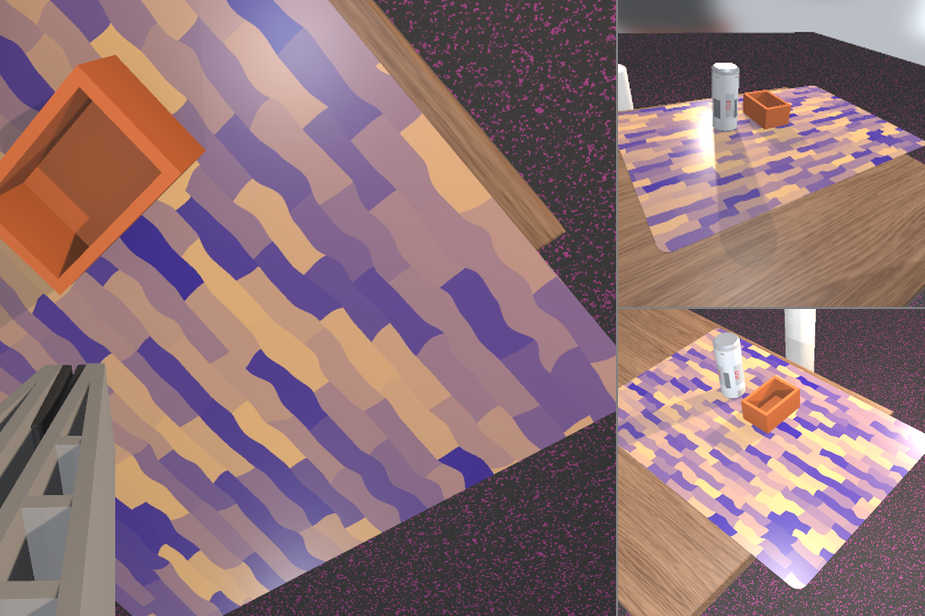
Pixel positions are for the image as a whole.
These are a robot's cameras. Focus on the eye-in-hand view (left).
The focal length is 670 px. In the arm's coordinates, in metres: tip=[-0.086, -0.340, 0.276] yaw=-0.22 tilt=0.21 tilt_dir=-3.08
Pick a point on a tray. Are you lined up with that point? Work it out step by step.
Tray: pixel (84, 171)
Going straight down, the gripper lands at: (289, 119)
Gap right in the image ≈ -0.117 m
Gap up in the image ≈ -0.028 m
Image right, in the arm's axes = (cos(yaw), sin(yaw)) = (cos(-0.22), sin(-0.22)) = (0.976, -0.218)
Image up, in the arm's axes = (-sin(yaw), cos(yaw)) = (0.218, 0.976)
Move = gap right × image right + gap up × image up = -0.117 × (0.976, -0.218) + (-0.028) × (0.218, 0.976) = (-0.120, -0.002) m
Goal = tip + move = (-0.086, -0.340) + (-0.120, -0.002) = (-0.206, -0.342) m
Distance to move = √((-0.120)² + (-0.002)²) = 0.120 m
Lined up (within 0.02 m)? 0.120 ≥ 0.02, so no
